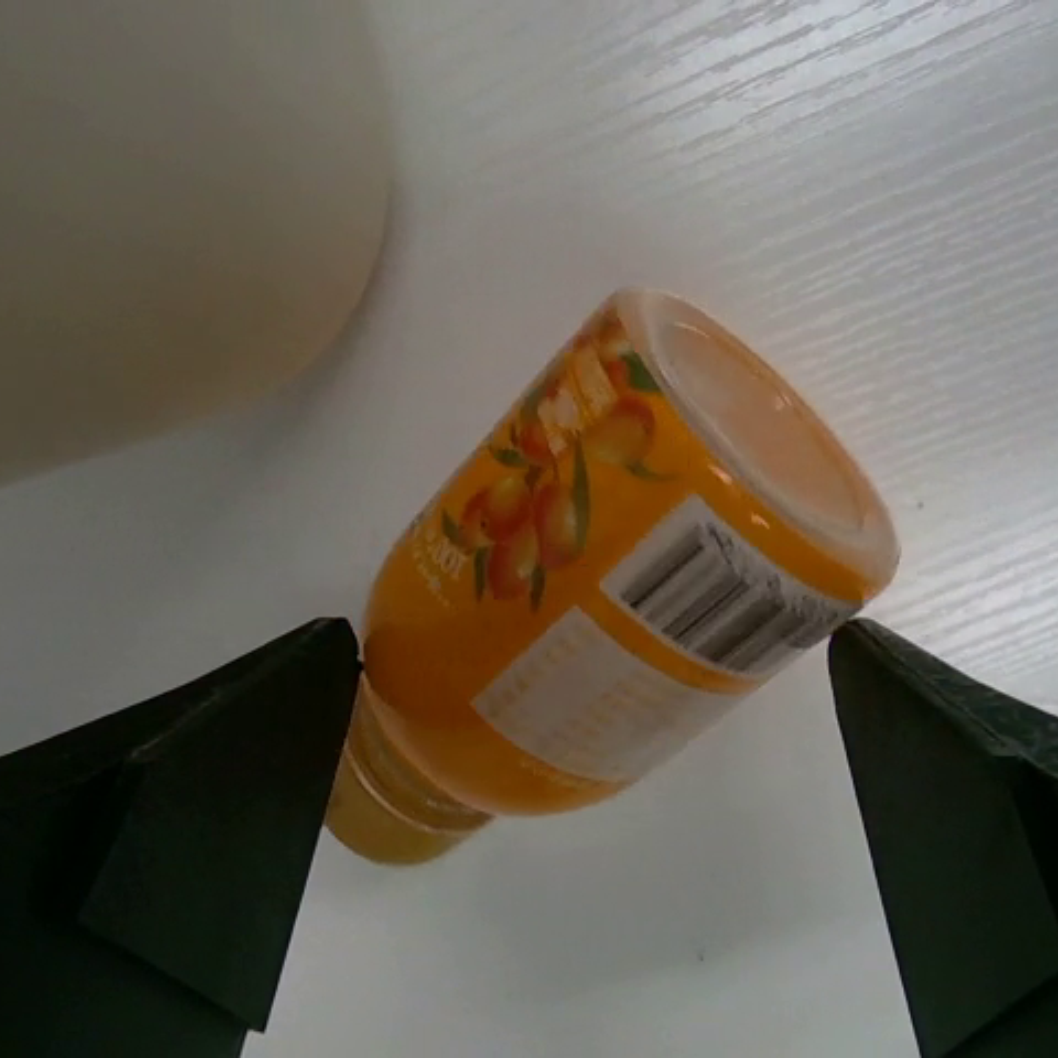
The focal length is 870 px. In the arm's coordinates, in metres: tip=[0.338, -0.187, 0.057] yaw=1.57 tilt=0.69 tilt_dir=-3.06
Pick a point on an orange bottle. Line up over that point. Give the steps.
Orange bottle: pixel (657, 530)
Where the gripper would land: (589, 635)
Gap right in the picture ≈ 0.013 m
Gap up in the picture ≈ 0.025 m
Picture right, in the arm's axes = (cos(yaw), sin(yaw)) = (cos(1.57), sin(1.57)) = (0.001, 1.000)
Picture up, in the arm's axes = (-sin(yaw), cos(yaw)) = (-1.000, 0.001)
Move = gap right * picture right + gap up * picture up = 0.013 * (0.001, 1.000) + 0.025 * (-1.000, 0.001) = (-0.025, 0.013) m
New position = tip + move = (0.338, -0.187) + (-0.025, 0.013) = (0.313, -0.174) m
Length of the move = sqrt((-0.025)^2 + 0.013^2) = 0.028 m
Lined up already (within 0.02 m)? 0.028 >= 0.02, so no
